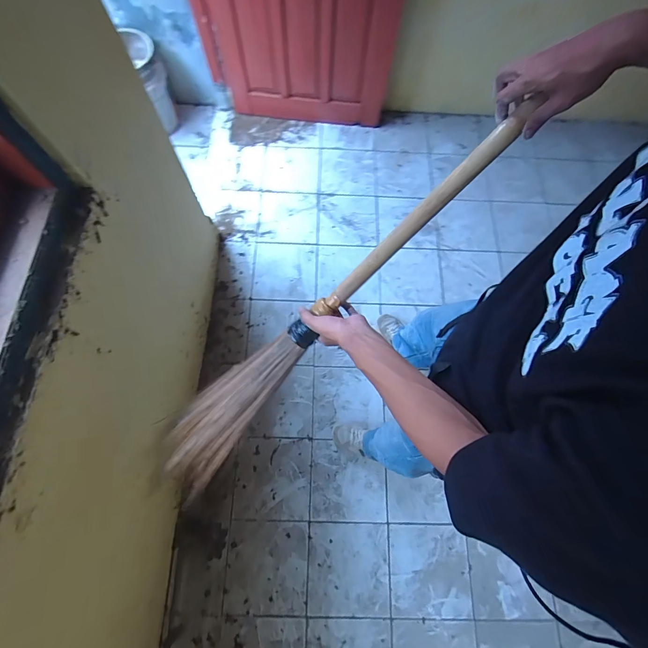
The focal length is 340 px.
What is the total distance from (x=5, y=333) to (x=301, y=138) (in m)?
1.707

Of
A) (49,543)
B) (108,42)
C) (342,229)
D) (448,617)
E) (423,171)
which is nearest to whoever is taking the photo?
(49,543)

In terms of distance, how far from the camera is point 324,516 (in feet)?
4.302

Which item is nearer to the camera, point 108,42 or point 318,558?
point 108,42

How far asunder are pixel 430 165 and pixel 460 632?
2.087 meters

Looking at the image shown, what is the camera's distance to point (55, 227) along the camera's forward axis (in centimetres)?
67.0

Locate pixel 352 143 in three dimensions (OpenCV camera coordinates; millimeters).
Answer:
(157, -1005, 1910)

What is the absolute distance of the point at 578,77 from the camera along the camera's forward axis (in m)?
0.415

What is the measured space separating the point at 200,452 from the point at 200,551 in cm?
75.4

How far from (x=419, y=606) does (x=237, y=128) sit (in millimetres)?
2296

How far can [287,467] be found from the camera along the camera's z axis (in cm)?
137.3

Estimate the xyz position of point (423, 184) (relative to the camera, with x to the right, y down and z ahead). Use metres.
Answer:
(0.539, -0.761, 1.873)

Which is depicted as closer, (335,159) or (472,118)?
(335,159)

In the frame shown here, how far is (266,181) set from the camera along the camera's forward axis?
1.782 m

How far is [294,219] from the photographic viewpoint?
5.668ft

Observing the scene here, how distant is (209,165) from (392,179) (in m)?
0.966

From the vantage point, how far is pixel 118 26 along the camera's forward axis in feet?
5.006

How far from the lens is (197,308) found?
1.373 meters

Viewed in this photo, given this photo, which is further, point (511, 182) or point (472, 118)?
point (472, 118)

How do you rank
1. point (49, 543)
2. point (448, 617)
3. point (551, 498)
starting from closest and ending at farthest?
point (551, 498), point (49, 543), point (448, 617)

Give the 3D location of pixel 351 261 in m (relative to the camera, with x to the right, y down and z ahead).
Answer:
(0.134, -0.302, 1.659)

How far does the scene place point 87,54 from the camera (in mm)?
820

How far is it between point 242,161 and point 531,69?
161.2 cm
